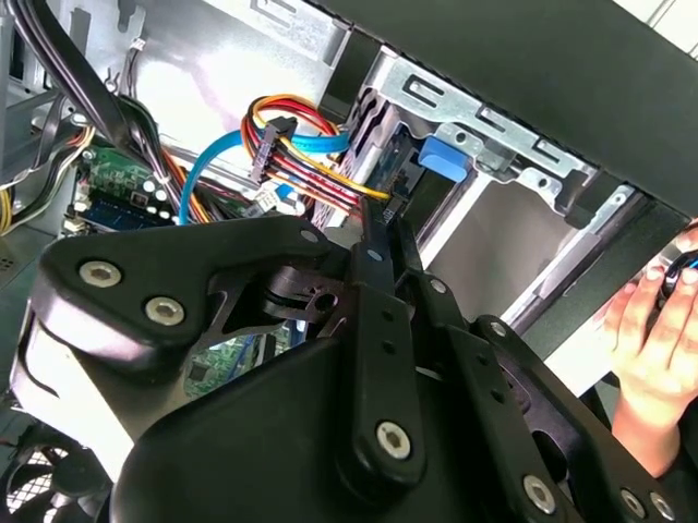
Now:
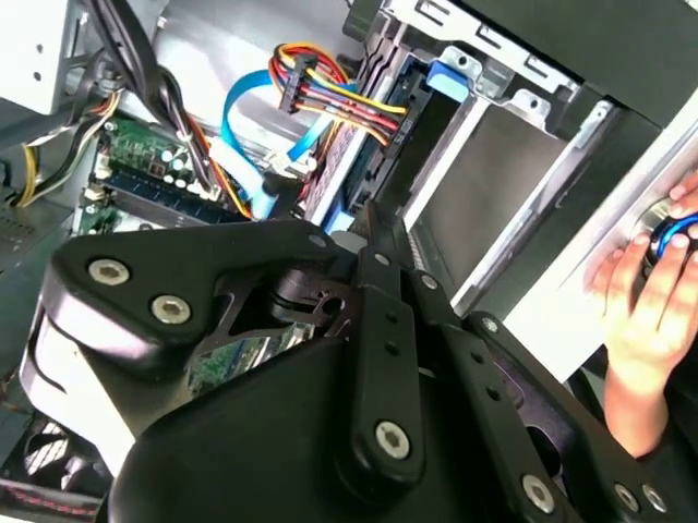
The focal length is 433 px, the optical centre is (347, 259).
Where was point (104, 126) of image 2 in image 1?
[82, 155]
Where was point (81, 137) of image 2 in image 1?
[58, 166]
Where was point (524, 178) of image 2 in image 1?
[530, 237]
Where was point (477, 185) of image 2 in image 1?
[480, 230]
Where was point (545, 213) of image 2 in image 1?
[552, 297]
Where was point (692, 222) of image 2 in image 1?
out of view
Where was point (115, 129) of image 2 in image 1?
[93, 157]
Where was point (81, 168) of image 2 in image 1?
[60, 196]
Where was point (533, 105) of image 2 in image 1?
[542, 183]
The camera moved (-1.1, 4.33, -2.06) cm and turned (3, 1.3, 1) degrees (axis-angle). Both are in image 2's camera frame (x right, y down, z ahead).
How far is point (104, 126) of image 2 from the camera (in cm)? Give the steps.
Same point in image 1: (82, 155)
Lens distortion: small
Corrected for the turn = (82, 155) rotated by (-3, -1.3, -1) degrees = (70, 182)
Parallax in y = 182 − 126 = 56 px
Pixels from centre = 182 − 259 = -77 px
Depth = (focal length × move down − pixels from centre × move ahead) ÷ parallax = (433 × 4.33 − (-77) × (-2.06)) ÷ 56 = (1874.89 − 158.62) ÷ 56 = 1716.27 ÷ 56 = 30.6 cm
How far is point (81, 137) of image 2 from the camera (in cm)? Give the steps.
Same point in image 1: (58, 166)
Lens distortion: small
Corrected for the turn = (58, 166) rotated by (-3, -1.3, -1) degrees = (45, 193)
Parallax in y = 193 − 137 = 56 px
Pixels from centre = 193 − 259 = -66 px
Depth = (focal length × move down − pixels from centre × move ahead) ÷ parallax = (433 × 4.33 − (-66) × (-2.06)) ÷ 56 = (1874.89 − 135.96) ÷ 56 = 1738.93 ÷ 56 = 31.1 cm
